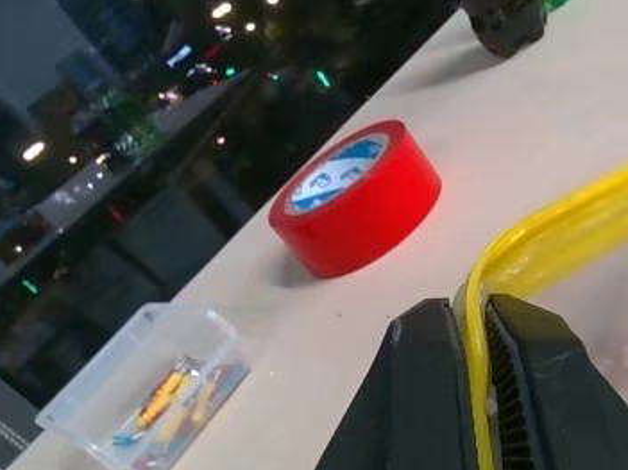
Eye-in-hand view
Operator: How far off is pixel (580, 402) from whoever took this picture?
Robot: 6.7 centimeters.
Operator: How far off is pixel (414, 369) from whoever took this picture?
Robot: 7.5 centimeters.
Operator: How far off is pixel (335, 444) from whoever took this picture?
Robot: 7.1 centimeters.
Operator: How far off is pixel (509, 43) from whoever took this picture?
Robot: 54.0 centimeters.
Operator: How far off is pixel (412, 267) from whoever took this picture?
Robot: 38.8 centimeters.
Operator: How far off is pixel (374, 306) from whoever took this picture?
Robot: 38.1 centimeters.
